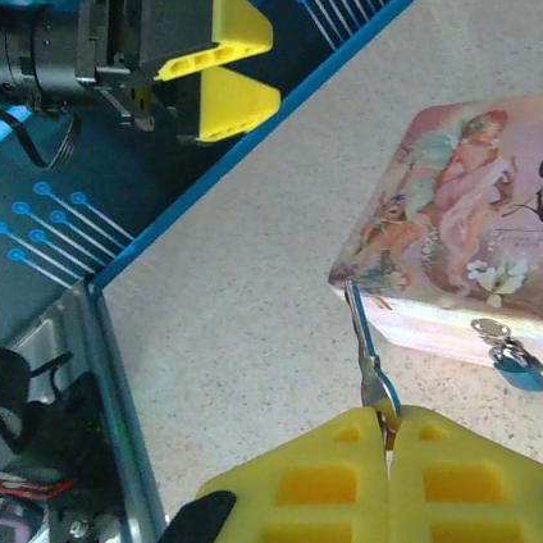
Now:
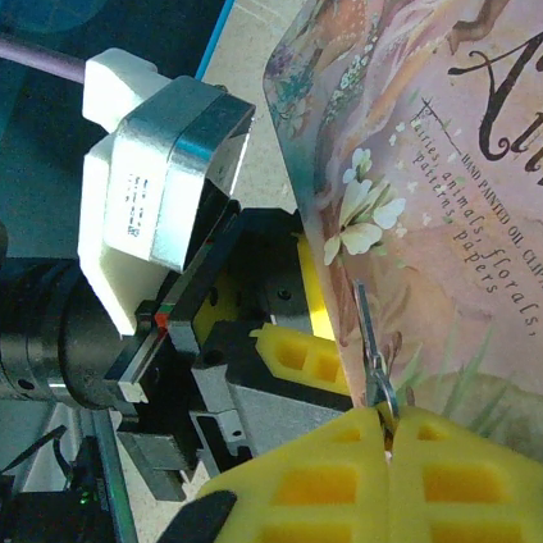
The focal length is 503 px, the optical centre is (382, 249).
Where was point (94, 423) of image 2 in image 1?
[99, 362]
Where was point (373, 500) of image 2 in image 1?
on the gripper
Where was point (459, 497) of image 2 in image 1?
on the gripper
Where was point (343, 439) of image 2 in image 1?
on the gripper
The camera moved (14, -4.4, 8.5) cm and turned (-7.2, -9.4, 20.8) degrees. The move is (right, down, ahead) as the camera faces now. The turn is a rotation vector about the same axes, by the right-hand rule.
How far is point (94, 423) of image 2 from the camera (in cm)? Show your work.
Match in image 1: (99, 362)
Lens distortion: small
With the camera's turn undone = (99, 362) rotated by (7.2, 9.4, -20.8) degrees = (245, 363)
Parallax in x = 245 - 94 = 151 px
Pixels from centre = 245 - 382 = -137 px
Depth = (focal length * move right - pixels from centre * move ahead) / parallax = (503 * 14 - (-137) * 8.5) / 151 = (7042 - (-1164.5)) / 151 = 8206.5 / 151 = 54.3 cm
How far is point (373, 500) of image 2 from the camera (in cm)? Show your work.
Match in image 1: it moves with the camera, so can't triangulate
Depth by eye ~ 6.2 cm
